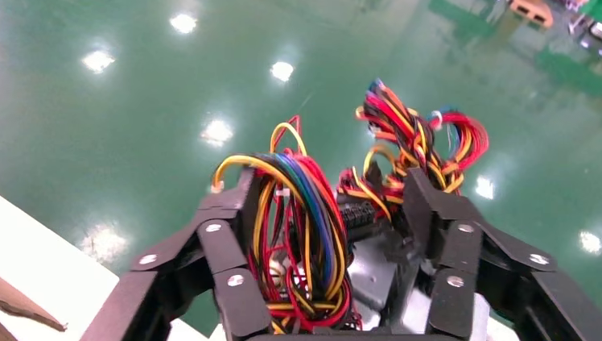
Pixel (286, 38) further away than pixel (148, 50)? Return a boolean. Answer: true
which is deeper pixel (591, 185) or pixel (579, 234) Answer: pixel (591, 185)
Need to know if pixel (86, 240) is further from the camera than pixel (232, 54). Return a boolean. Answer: false
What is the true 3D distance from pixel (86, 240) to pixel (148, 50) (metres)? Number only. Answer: 1.16
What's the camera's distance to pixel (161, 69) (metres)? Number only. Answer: 1.86
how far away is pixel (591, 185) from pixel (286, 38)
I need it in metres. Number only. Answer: 2.24
